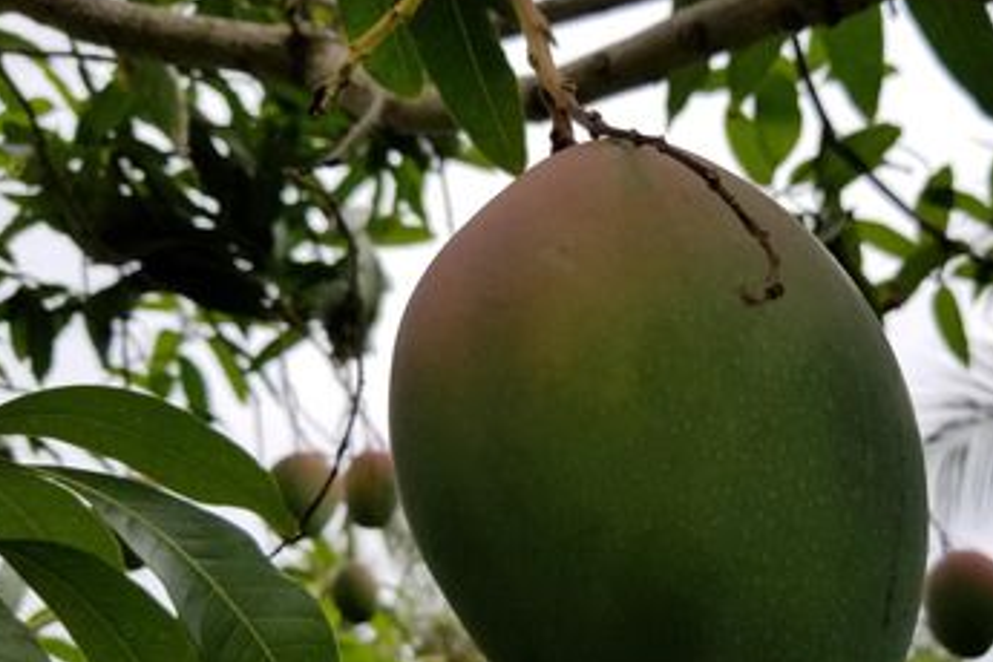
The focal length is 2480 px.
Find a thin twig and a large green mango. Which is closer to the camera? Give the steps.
Thin twig: pixel (355, 355), depth: about 77.5 cm
Large green mango: pixel (663, 482), depth: about 44.5 cm
Compare the depths: 44.5 < 77.5
Closer: large green mango
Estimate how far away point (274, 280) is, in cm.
102.4
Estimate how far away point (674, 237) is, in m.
0.476
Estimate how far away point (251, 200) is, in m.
1.024
